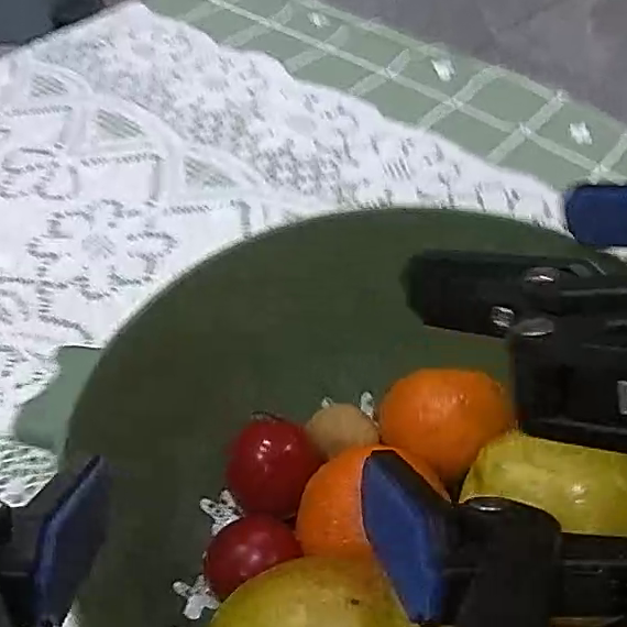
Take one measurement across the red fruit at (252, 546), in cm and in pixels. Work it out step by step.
True span ≈ 2.9 cm
Edges: (205, 573), (288, 527)
Span in pixels = √((288 - 205)² + (573 - 527)²) = 95 px
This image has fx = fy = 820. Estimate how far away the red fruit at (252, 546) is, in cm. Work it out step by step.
Depth = focal length · true span / span in pixels = 820 · 2.9 / 95 = 25.0 cm
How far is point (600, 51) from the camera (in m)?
1.394
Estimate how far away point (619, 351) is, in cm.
12.1
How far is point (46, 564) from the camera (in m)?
0.101
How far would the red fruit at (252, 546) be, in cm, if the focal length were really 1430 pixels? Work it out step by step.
Depth = focal length · true span / span in pixels = 1430 · 2.9 / 95 = 43.7 cm
